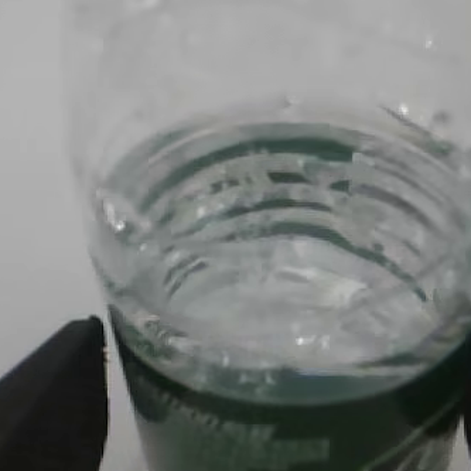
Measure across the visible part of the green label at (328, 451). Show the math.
True size ≈ 4.9 cm
Edge pixels: (144, 447), (448, 455)
Size in the image = √((448 - 144)² + (455 - 447)²) = 304 px
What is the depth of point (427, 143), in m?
0.262
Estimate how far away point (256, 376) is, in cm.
8.7
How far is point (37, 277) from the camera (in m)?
0.213
